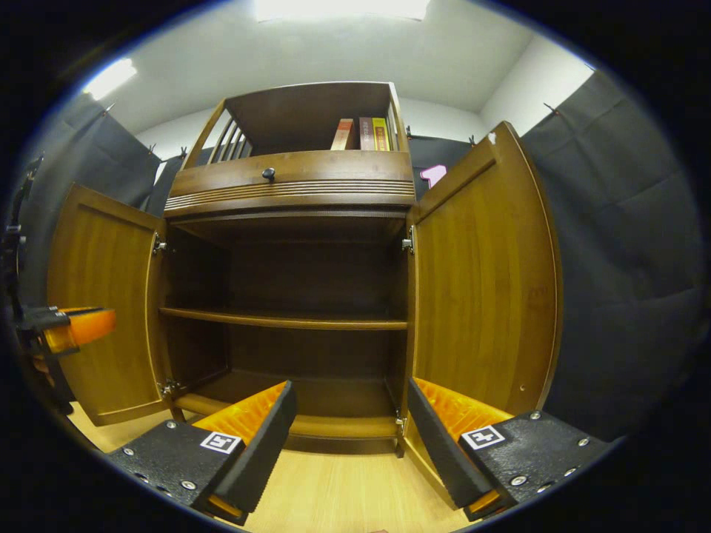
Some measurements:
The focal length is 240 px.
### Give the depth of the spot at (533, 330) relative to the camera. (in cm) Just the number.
12.7

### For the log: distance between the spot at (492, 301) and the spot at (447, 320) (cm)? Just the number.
9.2

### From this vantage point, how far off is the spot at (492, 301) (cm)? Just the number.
18.4

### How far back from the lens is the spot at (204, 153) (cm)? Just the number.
99.1

